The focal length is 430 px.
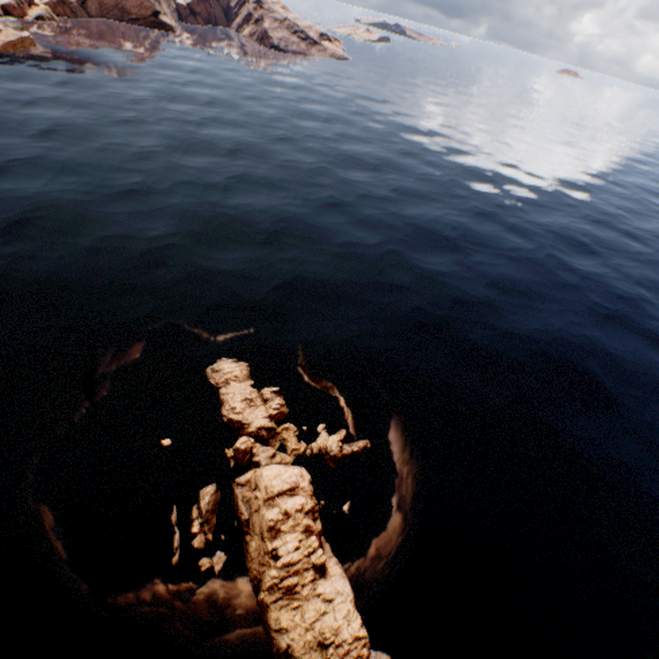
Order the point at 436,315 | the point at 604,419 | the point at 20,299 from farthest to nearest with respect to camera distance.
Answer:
the point at 436,315, the point at 604,419, the point at 20,299

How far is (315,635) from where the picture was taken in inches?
582

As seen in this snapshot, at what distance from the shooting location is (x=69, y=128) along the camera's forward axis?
46.0 m

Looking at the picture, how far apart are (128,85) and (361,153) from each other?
3640cm

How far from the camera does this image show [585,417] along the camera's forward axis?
1165 inches

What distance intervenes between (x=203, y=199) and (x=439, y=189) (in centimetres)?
3262

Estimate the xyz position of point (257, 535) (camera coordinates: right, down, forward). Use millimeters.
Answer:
(-2915, 8151, 16723)

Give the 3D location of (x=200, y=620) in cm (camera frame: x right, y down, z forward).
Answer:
(-469, 1050, 1499)

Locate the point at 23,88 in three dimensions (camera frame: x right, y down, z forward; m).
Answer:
(-38.90, -30.58, 52.44)

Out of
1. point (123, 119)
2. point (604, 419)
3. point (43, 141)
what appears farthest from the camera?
point (123, 119)

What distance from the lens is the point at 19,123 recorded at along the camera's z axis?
144 feet

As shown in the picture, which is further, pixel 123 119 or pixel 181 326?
pixel 123 119

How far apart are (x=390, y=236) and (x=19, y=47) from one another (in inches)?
2701

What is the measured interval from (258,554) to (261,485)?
8.50 ft

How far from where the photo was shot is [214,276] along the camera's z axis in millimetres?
31408

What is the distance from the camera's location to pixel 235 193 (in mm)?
43225

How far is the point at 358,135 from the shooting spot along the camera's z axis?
2775 inches

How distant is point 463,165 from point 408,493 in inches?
2442

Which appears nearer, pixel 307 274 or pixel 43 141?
pixel 307 274

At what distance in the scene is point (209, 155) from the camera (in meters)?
49.5

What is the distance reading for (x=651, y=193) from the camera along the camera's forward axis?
277 feet

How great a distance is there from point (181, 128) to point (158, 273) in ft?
108

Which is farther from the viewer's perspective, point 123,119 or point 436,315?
point 123,119
